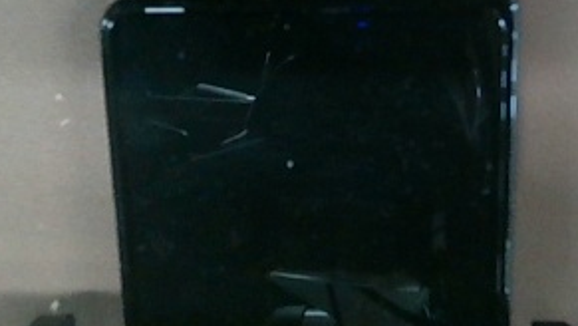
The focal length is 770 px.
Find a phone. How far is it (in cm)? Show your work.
Location: (310, 140)
Edges: (122, 260), (509, 260)
Apparent size = 509 - 122 = 387 px
Physical size ≈ 6.8 cm
Distance from the camera = focal length × physical size / apparent size = 770 × 6.8 / 387 = 13.5 cm
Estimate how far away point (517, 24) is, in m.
0.13
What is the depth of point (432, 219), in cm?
13.1
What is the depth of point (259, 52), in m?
0.13
